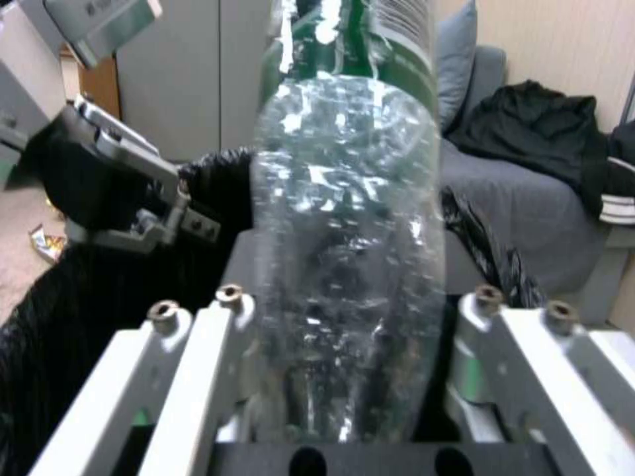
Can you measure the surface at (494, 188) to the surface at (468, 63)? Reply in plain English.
Estimated: 681 mm.
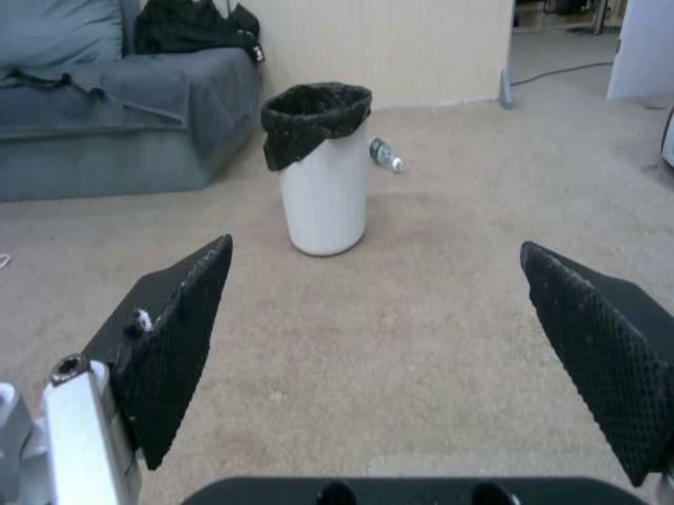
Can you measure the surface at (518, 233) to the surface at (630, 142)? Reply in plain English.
Estimated: 727 mm.
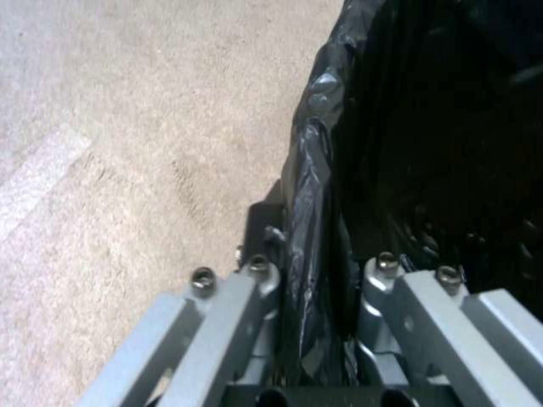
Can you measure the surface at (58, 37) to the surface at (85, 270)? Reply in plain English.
Estimated: 273 mm.
